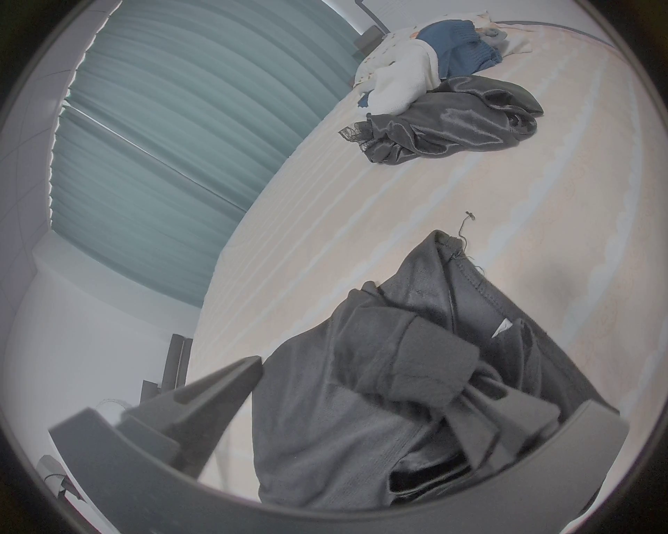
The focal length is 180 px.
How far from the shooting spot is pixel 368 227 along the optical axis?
0.692ft

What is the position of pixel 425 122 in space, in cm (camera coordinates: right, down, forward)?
(10.9, -17.1, 16.3)

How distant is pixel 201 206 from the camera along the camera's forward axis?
52.26 inches

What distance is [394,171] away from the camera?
0.728 feet

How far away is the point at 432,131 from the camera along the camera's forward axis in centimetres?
15.9

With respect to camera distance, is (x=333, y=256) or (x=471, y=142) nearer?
(x=471, y=142)

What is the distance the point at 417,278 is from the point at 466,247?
0.048m

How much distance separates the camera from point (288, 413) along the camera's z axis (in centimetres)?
15.3

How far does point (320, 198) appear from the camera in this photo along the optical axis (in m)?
0.348

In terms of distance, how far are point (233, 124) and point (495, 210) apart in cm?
159.1

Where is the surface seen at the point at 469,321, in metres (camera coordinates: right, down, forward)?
(0.084, 0.033, 0.093)

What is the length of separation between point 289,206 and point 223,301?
0.414m

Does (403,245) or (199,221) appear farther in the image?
(199,221)

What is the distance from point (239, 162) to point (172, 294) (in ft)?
6.234

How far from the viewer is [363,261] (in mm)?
195

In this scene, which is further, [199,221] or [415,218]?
[199,221]

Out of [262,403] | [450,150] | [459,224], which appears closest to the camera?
[459,224]

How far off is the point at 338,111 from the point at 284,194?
534 mm

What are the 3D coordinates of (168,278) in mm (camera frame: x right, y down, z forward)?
(-1936, 134, 1654)

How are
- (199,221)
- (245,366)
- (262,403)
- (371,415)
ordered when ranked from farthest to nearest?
(199,221)
(262,403)
(371,415)
(245,366)

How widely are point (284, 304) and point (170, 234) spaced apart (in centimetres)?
189.7

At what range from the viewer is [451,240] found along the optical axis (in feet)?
0.404

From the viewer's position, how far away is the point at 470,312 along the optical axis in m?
0.095
